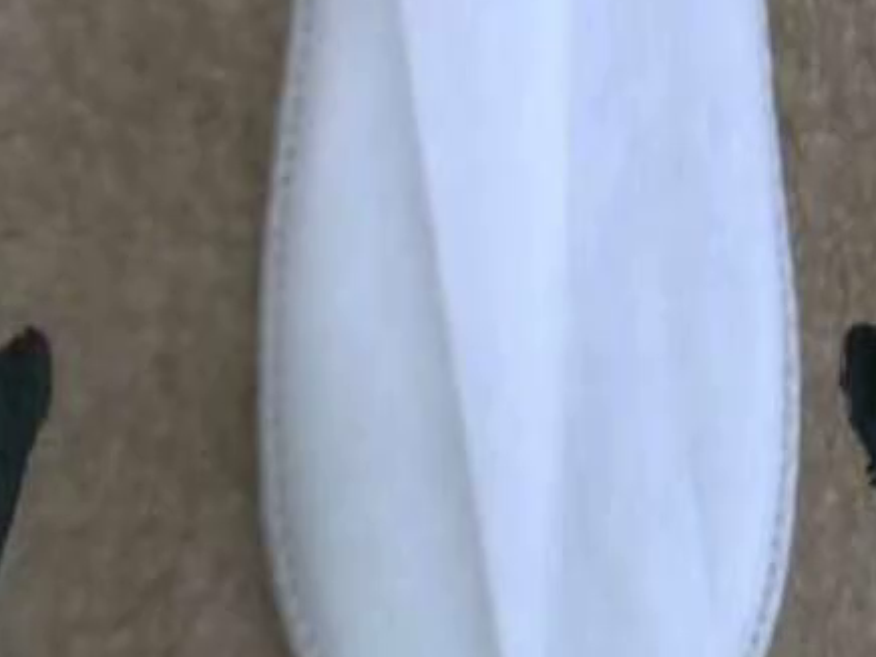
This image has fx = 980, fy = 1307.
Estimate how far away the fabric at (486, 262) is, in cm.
19.6
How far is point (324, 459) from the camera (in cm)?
18.0
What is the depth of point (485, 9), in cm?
18.8
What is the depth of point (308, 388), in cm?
18.1
